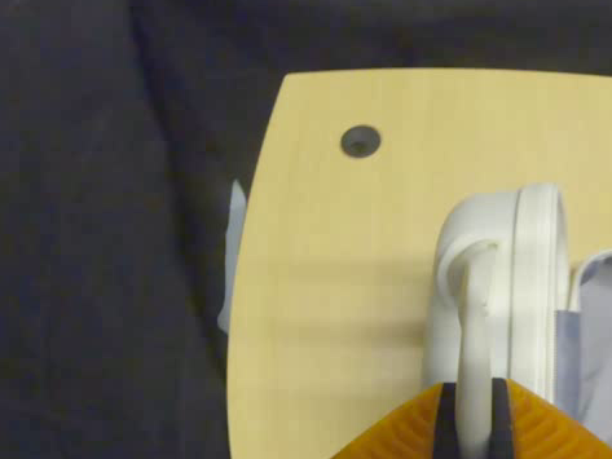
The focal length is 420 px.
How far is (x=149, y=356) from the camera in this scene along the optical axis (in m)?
1.048

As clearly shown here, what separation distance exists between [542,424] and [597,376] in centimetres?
38.1

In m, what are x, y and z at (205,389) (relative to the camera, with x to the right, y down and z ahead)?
(-0.383, 0.583, 1.276)

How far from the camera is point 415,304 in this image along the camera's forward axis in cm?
47.9

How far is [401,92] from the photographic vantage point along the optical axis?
621 millimetres

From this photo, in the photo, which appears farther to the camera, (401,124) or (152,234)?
(152,234)

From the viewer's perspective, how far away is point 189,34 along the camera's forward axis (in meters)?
0.931

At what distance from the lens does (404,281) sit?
495 millimetres

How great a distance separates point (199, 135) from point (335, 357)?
1.014m

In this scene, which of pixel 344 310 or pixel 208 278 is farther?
pixel 208 278

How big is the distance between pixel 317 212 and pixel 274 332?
0.189 metres

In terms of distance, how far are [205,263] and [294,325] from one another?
93.5 centimetres

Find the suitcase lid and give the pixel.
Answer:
[511, 281]

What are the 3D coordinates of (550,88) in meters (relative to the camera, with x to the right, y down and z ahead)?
(0.384, -0.271, 0.555)

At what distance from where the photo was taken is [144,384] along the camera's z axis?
1001 millimetres

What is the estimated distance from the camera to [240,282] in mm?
555

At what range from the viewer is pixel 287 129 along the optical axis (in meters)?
0.645

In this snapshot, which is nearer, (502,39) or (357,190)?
(357,190)
